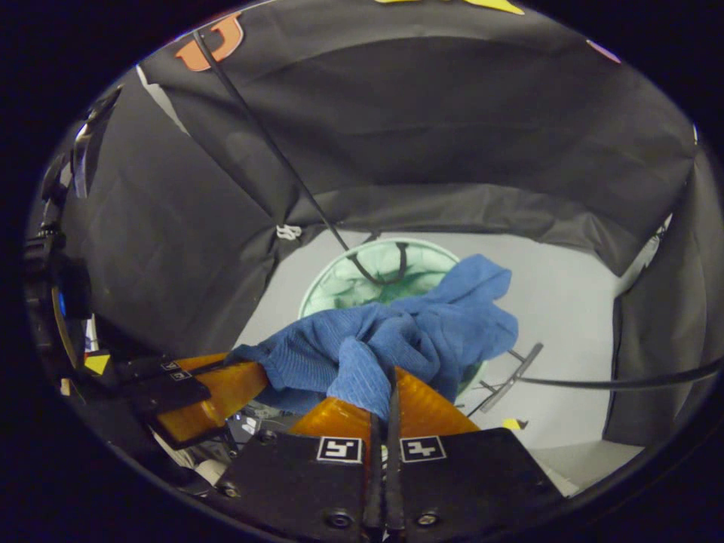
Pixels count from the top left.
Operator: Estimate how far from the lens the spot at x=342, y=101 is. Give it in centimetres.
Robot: About 46.6 centimetres from the camera.
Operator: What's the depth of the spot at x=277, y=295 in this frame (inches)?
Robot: The depth is 40.1 inches.
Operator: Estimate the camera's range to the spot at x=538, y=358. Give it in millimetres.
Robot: 568 millimetres, roughly.
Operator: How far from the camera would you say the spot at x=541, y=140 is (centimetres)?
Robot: 42.8 centimetres from the camera.
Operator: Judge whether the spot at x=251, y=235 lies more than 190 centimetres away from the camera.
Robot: No
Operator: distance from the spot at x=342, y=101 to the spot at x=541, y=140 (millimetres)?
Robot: It comes to 542 millimetres.
